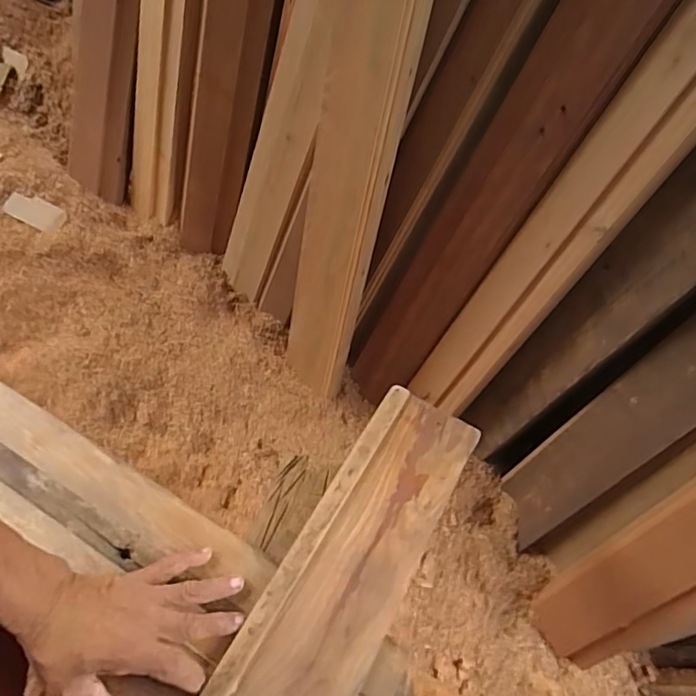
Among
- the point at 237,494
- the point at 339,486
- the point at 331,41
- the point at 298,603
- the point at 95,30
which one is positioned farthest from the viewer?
the point at 95,30

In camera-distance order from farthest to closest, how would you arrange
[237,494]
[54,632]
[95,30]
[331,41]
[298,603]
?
1. [95,30]
2. [237,494]
3. [331,41]
4. [298,603]
5. [54,632]

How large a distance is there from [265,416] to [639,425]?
0.60 meters

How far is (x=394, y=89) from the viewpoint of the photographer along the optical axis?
0.66 metres

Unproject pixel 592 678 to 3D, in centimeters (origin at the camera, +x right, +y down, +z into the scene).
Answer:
(39.6, 53.1, 88.5)

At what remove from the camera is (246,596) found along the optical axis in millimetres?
534

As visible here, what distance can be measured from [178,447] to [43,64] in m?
0.82

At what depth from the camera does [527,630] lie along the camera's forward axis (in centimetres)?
90.6

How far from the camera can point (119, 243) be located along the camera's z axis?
101.0cm

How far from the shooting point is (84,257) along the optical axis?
97.7 centimetres

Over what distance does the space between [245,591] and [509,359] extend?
50.4cm

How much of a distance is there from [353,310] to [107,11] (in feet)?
2.63

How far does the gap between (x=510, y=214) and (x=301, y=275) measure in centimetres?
34.8

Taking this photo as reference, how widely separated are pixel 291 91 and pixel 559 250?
443 millimetres

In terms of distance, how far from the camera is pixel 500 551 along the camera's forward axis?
0.94m

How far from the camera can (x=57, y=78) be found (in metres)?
1.07

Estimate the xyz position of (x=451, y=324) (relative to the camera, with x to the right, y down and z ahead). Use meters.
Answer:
(0.169, -0.040, 0.867)

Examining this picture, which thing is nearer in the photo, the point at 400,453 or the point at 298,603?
the point at 298,603

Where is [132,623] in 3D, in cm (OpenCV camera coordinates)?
(-17.8, 22.8, 47.0)

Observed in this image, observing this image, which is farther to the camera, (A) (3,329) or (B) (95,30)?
(B) (95,30)

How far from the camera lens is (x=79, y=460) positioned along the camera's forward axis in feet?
1.98

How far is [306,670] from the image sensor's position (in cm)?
49.4

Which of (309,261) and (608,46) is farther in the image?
(309,261)
